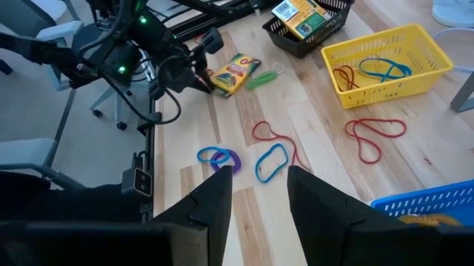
remaining gripper advance to the black bin @ (297, 46): 401 mm.
remaining gripper advance to the blue bin @ (446, 199): 130 mm.
L/R of the blue bin @ (446, 199) w.r.t. gripper: Right.
the black bin @ (297, 46) left-right relation to gripper: Right.
up/down move to align with the black bin @ (297, 46) (tool frame): Up 51 mm.
